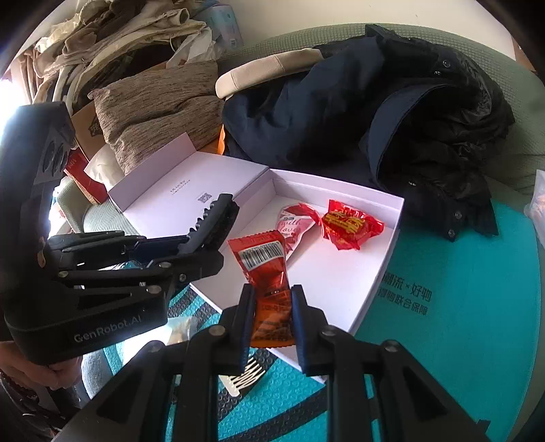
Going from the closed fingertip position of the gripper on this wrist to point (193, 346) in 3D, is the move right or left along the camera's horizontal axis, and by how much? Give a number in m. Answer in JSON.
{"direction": "left", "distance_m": 0.029}

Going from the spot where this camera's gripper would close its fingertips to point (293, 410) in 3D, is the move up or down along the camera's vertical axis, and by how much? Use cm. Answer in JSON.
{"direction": "down", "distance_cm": 13.7}

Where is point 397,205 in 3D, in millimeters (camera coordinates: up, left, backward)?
(37, -162, -231)

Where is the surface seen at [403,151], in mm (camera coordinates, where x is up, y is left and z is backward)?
(116, -184, -231)

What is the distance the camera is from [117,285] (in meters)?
0.079

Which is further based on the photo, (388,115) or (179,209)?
(179,209)

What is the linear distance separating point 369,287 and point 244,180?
24.4cm

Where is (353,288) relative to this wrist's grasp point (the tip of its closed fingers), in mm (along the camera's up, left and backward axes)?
(-25, -94, -94)

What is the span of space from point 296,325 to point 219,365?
0.133ft

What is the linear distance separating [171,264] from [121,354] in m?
0.265

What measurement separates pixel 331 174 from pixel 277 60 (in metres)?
0.209

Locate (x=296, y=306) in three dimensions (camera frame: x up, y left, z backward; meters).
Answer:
(-0.035, -0.012, -0.096)

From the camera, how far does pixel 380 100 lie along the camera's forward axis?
208 mm

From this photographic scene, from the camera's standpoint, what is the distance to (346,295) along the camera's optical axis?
0.722 ft

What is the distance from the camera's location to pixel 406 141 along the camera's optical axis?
8.86 inches

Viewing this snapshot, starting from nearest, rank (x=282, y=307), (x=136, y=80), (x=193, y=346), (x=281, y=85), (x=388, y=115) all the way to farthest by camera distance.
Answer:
(x=193, y=346)
(x=282, y=307)
(x=388, y=115)
(x=281, y=85)
(x=136, y=80)

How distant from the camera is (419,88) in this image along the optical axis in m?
0.156

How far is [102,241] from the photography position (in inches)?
4.56

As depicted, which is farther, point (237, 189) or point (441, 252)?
point (237, 189)

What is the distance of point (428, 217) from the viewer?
0.749 feet

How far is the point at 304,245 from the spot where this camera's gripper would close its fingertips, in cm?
16.2

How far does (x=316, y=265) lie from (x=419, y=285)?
136mm

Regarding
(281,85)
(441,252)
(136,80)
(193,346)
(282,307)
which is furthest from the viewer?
(136,80)

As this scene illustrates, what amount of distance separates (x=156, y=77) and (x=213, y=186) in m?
0.394

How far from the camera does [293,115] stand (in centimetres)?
25.3

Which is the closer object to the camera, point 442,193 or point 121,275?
point 121,275

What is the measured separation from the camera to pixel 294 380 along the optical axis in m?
0.174
